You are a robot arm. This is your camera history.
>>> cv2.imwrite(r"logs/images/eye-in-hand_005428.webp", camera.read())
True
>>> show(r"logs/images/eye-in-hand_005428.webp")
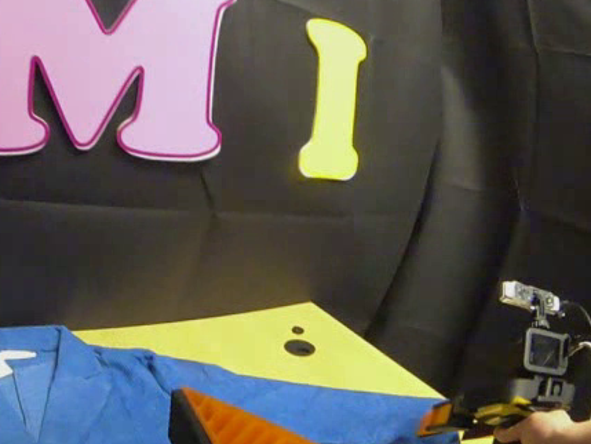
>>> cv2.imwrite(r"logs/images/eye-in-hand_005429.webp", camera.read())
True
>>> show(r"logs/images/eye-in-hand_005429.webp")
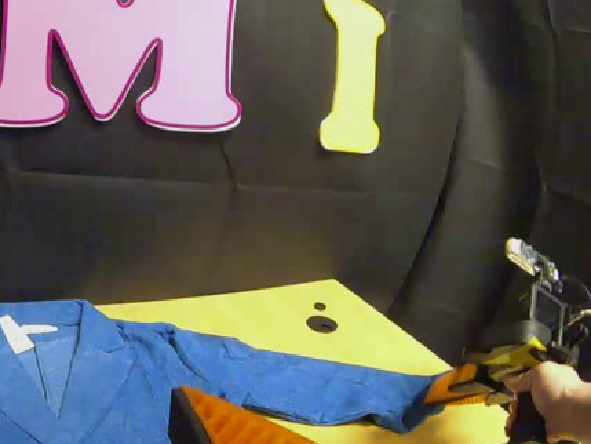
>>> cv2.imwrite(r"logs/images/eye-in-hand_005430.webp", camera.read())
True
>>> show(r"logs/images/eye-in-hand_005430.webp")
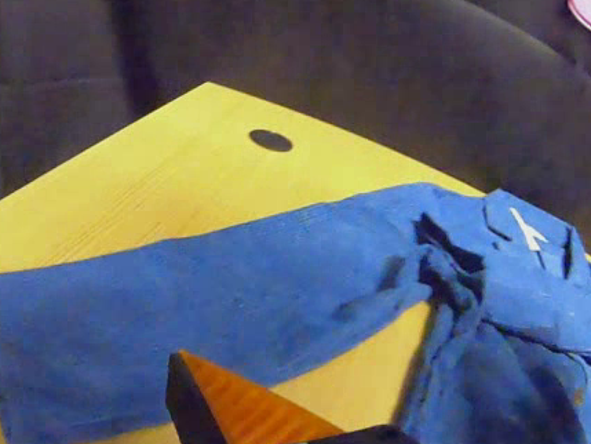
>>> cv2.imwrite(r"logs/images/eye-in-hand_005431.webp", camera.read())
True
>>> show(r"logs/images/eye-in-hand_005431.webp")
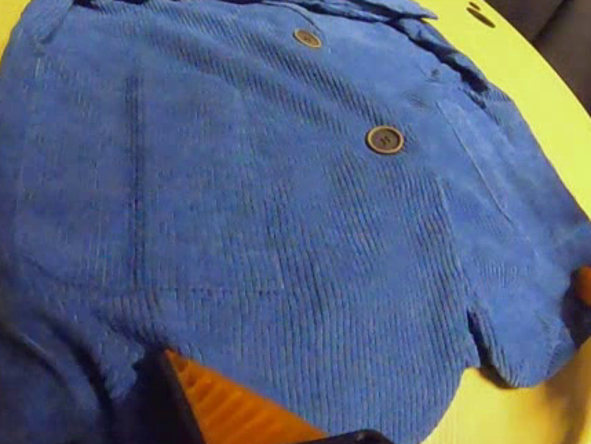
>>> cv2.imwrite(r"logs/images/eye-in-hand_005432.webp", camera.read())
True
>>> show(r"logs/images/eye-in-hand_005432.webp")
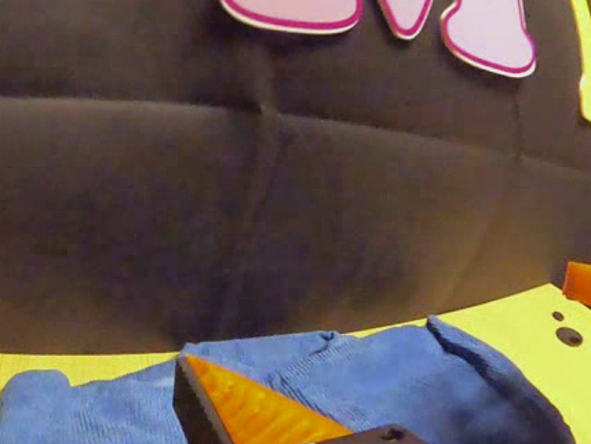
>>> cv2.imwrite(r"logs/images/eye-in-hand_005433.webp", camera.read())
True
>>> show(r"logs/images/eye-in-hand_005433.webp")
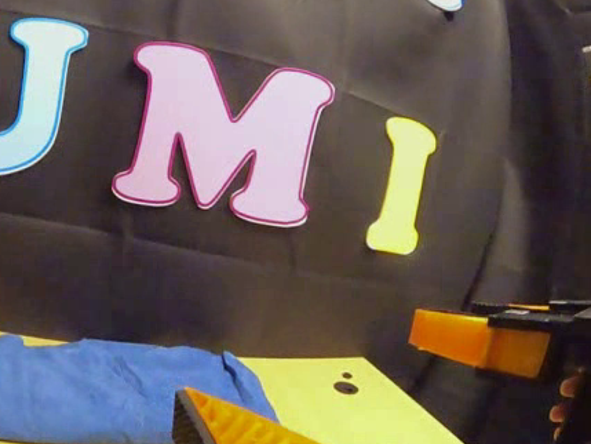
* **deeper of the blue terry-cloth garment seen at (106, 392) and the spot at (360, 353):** spot at (360, 353)
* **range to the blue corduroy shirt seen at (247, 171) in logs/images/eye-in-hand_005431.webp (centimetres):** 20.5
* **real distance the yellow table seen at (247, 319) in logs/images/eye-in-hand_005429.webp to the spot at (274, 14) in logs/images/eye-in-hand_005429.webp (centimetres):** 56.0
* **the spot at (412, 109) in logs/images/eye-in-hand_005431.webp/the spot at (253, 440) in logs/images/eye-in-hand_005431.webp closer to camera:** spot at (253, 440) in logs/images/eye-in-hand_005431.webp
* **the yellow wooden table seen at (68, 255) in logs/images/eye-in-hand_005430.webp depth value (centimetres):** 26.7
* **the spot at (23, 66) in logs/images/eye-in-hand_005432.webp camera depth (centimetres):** 21.6
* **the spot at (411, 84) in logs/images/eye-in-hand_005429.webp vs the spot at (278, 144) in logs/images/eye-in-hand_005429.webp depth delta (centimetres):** 13.0
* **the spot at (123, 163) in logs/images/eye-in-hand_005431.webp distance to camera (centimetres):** 18.2
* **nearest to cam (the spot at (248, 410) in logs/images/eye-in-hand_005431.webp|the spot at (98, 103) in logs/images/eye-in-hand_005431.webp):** spot at (248, 410) in logs/images/eye-in-hand_005431.webp
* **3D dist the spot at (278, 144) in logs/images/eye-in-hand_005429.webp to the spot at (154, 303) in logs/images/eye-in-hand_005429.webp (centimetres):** 36.5
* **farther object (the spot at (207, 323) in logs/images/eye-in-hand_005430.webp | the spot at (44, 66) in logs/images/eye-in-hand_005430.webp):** spot at (44, 66) in logs/images/eye-in-hand_005430.webp
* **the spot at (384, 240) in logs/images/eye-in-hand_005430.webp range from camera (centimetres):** 40.7
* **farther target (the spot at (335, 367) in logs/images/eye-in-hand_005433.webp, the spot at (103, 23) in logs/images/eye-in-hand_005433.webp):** spot at (335, 367) in logs/images/eye-in-hand_005433.webp
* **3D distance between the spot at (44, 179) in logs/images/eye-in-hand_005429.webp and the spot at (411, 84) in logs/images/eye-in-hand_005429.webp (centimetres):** 72.0
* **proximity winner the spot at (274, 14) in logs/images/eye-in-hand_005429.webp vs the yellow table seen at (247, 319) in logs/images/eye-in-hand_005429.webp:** spot at (274, 14) in logs/images/eye-in-hand_005429.webp
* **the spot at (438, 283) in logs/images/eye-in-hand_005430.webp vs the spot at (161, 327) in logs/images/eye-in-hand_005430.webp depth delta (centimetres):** 14.2
